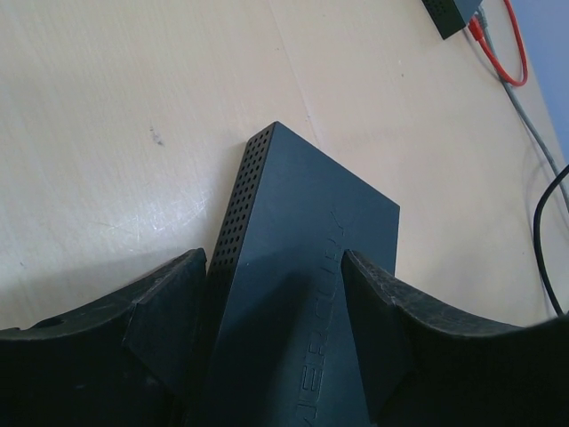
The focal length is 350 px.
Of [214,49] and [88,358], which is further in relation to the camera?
[214,49]

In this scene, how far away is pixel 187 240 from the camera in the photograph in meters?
0.151

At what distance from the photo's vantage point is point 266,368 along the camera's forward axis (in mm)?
135

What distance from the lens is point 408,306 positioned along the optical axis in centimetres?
8.3

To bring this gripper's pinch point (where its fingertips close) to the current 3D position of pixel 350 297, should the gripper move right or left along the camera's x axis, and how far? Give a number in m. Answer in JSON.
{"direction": "right", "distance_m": 0.031}

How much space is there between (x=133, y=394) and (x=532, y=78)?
71.8 cm

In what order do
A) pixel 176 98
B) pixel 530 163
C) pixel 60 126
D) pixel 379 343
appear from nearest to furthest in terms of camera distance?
pixel 379 343
pixel 60 126
pixel 176 98
pixel 530 163

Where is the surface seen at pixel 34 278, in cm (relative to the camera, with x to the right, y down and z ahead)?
(-8.5, 2.0, 11.6)

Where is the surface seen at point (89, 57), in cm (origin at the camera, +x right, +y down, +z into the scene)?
(-8.1, -6.6, 14.1)

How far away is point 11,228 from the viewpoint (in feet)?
0.376

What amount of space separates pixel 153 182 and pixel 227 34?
9.8 centimetres

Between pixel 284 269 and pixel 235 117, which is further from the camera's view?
pixel 235 117

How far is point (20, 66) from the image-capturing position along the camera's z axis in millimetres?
126

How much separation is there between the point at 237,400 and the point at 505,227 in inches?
14.14

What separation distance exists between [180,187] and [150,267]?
3.8 centimetres

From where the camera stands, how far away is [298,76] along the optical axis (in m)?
0.218

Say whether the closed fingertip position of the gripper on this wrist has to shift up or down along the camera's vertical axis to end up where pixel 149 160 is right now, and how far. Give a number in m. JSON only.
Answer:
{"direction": "up", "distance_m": 0.041}

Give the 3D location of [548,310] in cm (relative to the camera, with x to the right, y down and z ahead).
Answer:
(30.6, 10.7, 40.2)

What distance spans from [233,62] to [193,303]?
0.424 feet

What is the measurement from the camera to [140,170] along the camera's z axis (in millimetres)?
145

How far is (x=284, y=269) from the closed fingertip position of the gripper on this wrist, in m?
0.008

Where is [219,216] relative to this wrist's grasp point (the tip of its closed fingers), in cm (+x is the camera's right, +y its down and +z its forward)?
(-2.6, -1.7, 1.4)

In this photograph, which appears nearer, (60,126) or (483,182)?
(60,126)

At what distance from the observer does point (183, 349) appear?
0.394ft

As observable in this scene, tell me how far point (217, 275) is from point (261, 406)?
53 mm

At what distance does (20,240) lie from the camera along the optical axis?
0.378ft

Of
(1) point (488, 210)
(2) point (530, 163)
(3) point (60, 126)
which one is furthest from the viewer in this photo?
(2) point (530, 163)
